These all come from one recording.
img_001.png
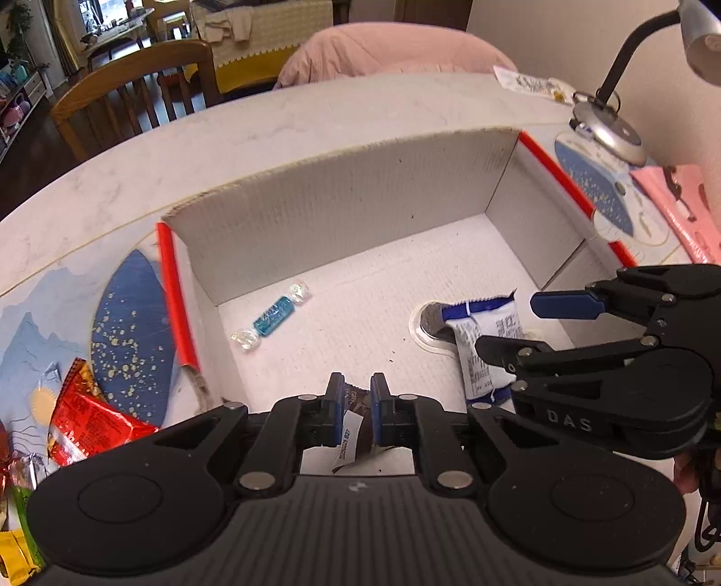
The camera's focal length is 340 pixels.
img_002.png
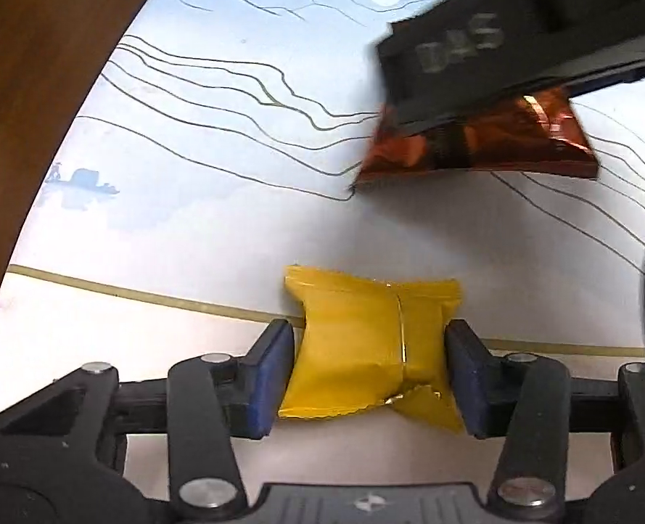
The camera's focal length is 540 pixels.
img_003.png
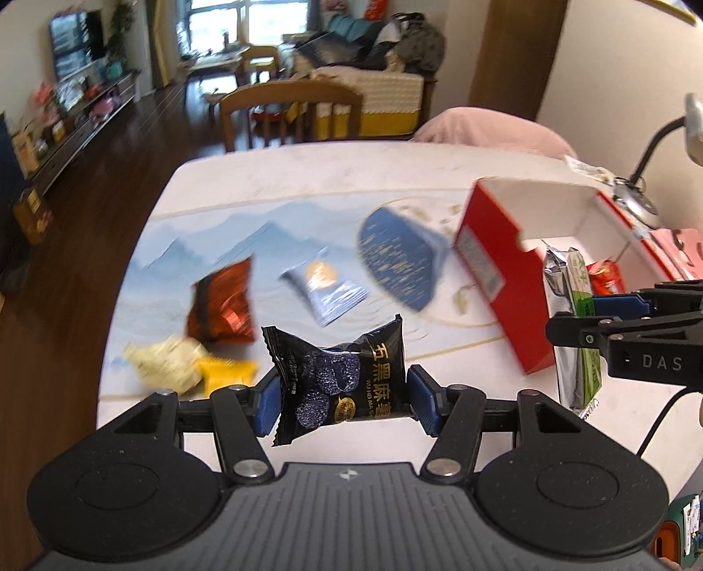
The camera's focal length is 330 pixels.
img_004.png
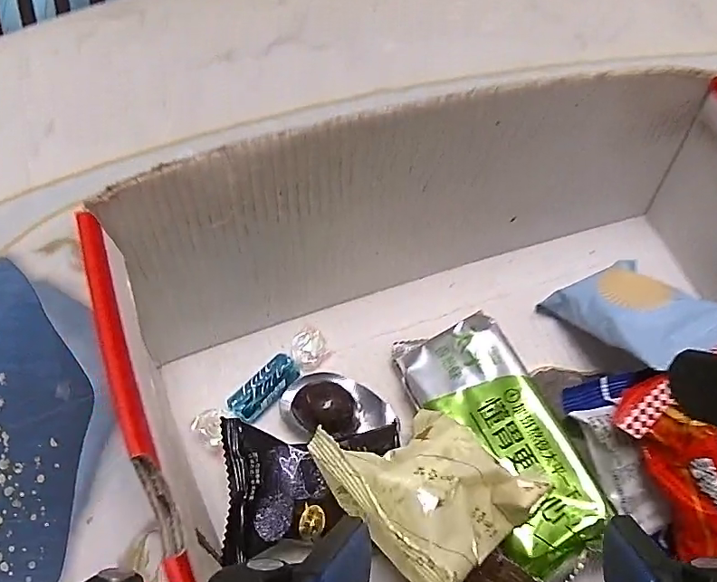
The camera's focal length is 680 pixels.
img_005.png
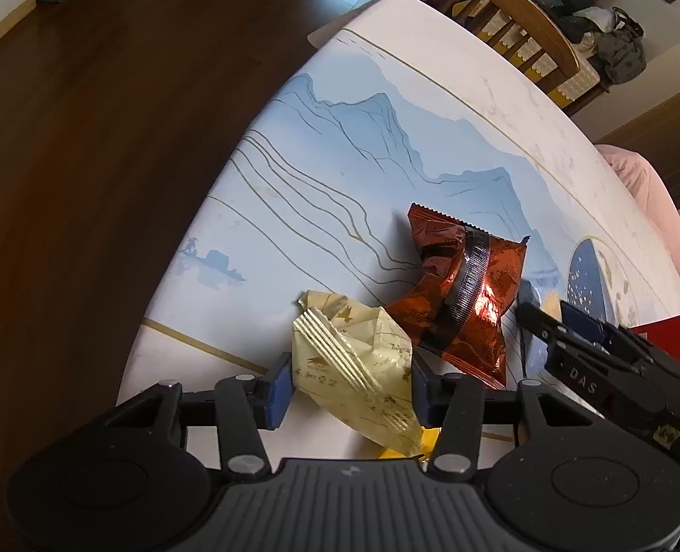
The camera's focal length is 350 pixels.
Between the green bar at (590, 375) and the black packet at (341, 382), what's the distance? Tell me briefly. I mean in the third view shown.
Around 6.8 inches, point to point.
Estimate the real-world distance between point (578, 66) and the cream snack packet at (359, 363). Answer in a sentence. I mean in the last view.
I'd say 37.0 inches.
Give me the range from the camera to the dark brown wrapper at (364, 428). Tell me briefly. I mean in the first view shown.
About 7.9 inches.
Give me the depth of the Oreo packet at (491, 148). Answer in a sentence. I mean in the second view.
It's roughly 6.3 inches from the lens.
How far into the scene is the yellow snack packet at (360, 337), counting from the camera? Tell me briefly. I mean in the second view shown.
5.8 inches from the camera.
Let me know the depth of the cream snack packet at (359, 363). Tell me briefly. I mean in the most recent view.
5.0 inches or so.
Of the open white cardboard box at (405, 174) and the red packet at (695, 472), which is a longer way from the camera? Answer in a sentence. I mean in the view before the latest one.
My answer is the open white cardboard box.
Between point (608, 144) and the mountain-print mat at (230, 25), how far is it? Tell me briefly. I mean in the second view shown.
approx 7.4 inches
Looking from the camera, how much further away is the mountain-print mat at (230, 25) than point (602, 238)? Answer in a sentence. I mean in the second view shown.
The mountain-print mat at (230, 25) is 2.1 inches farther back.
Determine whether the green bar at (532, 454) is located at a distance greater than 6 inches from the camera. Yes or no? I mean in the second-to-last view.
Yes.
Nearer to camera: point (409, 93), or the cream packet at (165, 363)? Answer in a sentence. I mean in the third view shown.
That would be the cream packet at (165, 363).
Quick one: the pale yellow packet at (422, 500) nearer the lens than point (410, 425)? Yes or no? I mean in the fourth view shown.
Yes.
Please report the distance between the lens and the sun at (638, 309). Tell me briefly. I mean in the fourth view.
Close to 10.9 inches.
